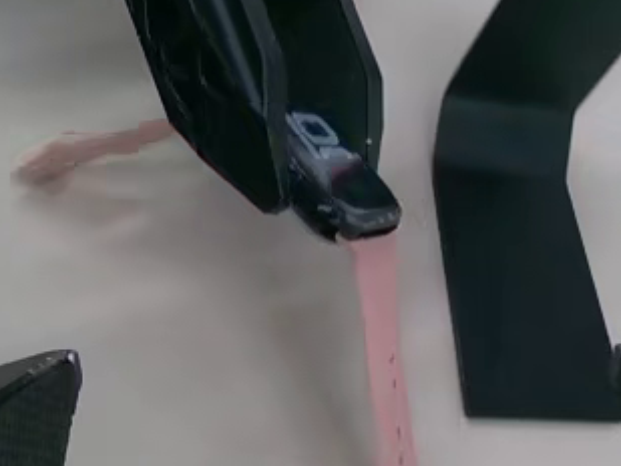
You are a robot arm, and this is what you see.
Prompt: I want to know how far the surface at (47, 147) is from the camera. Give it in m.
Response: 0.239 meters.

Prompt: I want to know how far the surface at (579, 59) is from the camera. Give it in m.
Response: 0.261 meters.

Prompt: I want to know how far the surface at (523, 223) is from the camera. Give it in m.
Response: 0.271 meters.

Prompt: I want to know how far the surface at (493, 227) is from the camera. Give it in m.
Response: 0.267 meters.

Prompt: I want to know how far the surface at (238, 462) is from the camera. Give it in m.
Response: 0.200 meters.

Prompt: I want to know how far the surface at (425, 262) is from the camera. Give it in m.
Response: 0.255 meters.

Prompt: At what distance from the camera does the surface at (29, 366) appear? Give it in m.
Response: 0.089 meters.

